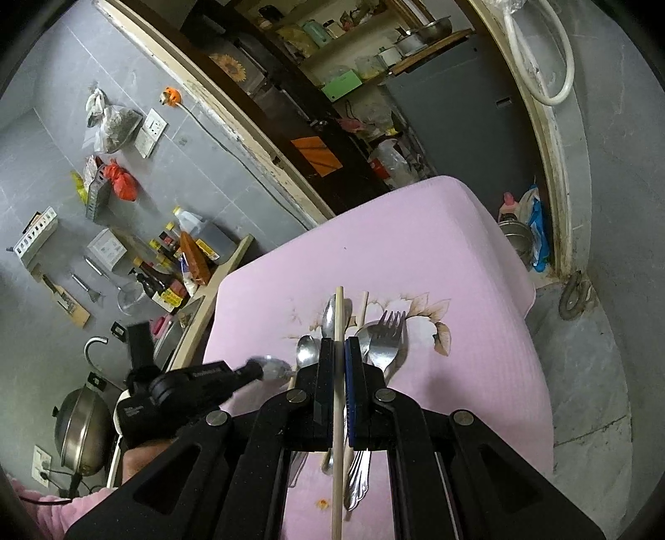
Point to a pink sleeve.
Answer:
(53, 515)

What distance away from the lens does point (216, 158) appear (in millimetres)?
619

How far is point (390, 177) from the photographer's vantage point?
4.754 feet

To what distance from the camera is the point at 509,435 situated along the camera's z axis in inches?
4.34

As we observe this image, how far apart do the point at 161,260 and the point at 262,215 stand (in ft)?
1.558

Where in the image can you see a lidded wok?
(83, 432)

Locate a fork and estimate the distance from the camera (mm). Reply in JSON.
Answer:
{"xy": [389, 336], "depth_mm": 224}

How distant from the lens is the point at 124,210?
0.805 meters

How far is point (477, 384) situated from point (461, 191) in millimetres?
244

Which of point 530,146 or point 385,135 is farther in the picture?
point 385,135

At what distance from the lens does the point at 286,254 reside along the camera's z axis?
0.435 metres

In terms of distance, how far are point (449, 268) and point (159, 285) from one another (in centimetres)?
95.7

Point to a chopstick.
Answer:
(339, 308)

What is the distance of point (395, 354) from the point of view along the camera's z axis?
8.04 inches

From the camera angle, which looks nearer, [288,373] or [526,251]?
[288,373]

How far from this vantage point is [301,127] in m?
1.240

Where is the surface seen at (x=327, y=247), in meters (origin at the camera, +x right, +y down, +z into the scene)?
(-0.010, -0.050, 0.382)

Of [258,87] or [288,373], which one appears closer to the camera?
[288,373]

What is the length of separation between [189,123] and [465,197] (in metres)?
0.716

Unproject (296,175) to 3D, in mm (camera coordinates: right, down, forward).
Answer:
(-109, -299, 683)

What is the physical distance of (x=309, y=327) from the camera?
0.312m
